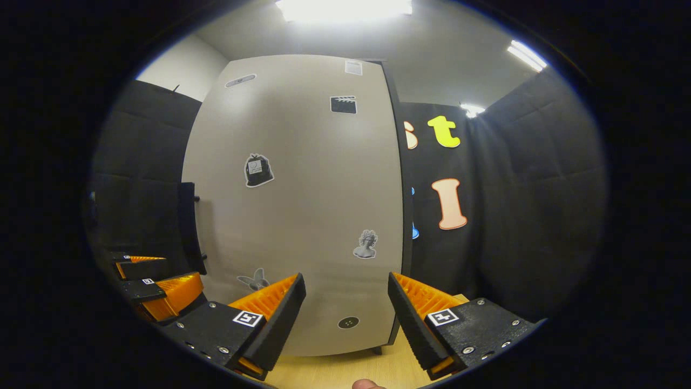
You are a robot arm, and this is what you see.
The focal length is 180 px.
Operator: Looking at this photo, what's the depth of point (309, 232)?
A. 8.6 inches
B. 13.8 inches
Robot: A.
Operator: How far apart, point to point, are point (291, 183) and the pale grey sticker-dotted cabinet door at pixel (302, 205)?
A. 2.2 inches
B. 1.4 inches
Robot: B.
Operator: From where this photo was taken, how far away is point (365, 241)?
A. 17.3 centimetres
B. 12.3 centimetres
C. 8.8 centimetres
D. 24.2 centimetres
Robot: D.
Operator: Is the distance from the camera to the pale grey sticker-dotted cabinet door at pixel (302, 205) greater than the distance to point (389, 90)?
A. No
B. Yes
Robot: A.
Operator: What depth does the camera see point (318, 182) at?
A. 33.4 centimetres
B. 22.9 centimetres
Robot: B.
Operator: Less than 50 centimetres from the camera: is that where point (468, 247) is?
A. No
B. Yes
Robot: A.
